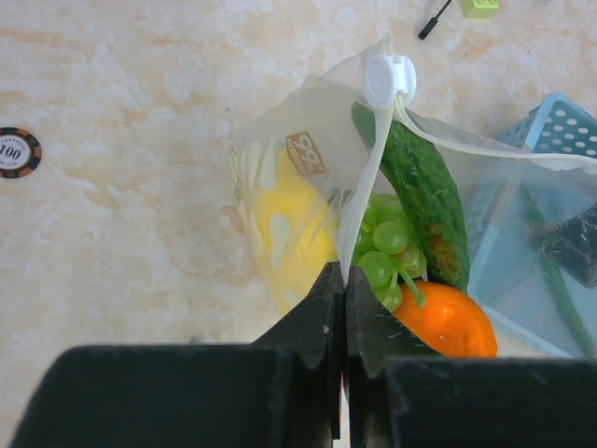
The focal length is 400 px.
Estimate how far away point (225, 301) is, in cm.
34.1
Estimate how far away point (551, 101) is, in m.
0.354
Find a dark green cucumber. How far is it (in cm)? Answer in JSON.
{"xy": [414, 170], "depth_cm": 17.6}
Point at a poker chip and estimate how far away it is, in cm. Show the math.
Position in the image: (11, 151)
Edges: (10, 127), (10, 177)
Size in pixels = 177 − 127 = 50 px
True size ≈ 3.9 cm
Depth = focal length × true size ÷ size in pixels = 400 × 3.9 ÷ 50 = 31.2 cm
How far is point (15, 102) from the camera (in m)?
0.313
